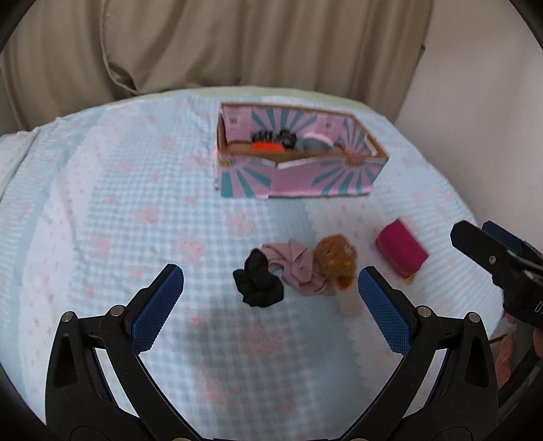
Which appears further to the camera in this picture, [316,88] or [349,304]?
[316,88]

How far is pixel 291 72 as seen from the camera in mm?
758

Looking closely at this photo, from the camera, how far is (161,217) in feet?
1.027

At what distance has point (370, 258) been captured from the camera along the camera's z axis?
1.080 feet

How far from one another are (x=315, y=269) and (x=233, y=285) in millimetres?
116

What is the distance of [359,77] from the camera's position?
2.723 ft

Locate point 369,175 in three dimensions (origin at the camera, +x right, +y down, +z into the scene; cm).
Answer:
(19.4, -6.6, 38.3)

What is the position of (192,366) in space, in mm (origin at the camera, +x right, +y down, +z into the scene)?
(-97, 192, 185)

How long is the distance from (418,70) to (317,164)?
915 millimetres

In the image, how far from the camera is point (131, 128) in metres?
0.456

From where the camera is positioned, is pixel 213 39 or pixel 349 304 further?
pixel 213 39

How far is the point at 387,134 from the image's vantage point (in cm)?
64.3

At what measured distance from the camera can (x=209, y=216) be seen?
0.333 meters

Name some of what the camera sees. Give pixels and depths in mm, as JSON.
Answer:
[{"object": "pale pink scrunchie", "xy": [299, 268], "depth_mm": 273}, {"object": "light blue checked spread", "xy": [136, 221], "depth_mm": 299}, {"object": "black scrunchie", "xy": [259, 282], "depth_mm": 246}, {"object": "brown fuzzy scrunchie", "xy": [337, 260], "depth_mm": 257}, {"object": "magenta pouch", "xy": [401, 250], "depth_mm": 303}]

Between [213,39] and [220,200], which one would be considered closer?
[220,200]

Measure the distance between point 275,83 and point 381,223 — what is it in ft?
2.381

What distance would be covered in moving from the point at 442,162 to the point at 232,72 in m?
0.969

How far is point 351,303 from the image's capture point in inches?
10.78
